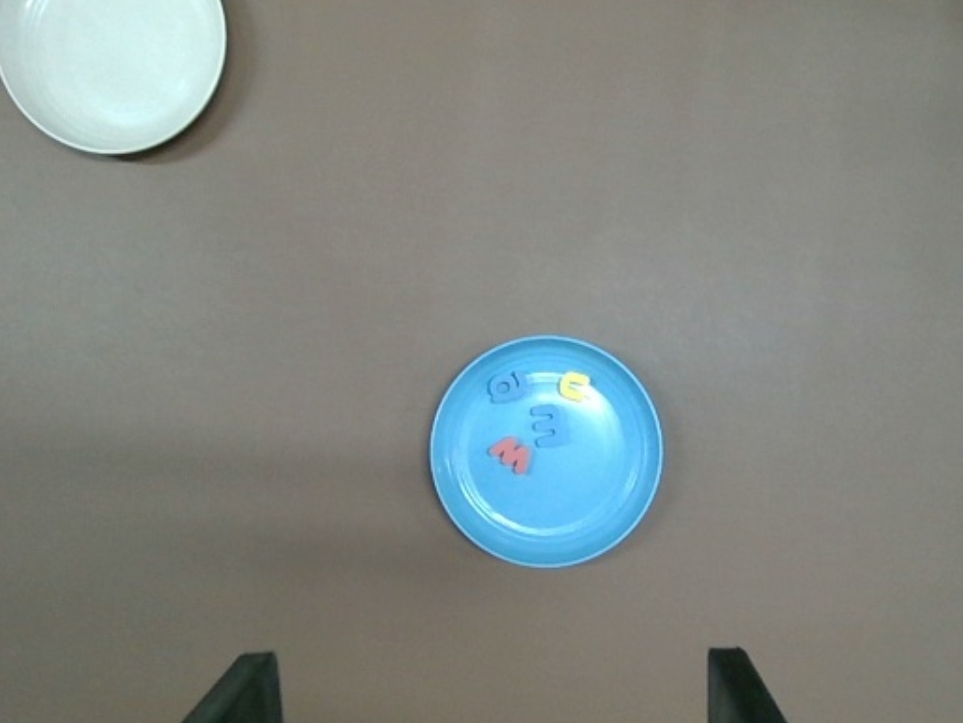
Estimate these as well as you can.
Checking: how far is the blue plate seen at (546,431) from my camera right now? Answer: 24.9 in
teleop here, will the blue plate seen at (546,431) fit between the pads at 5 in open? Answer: no
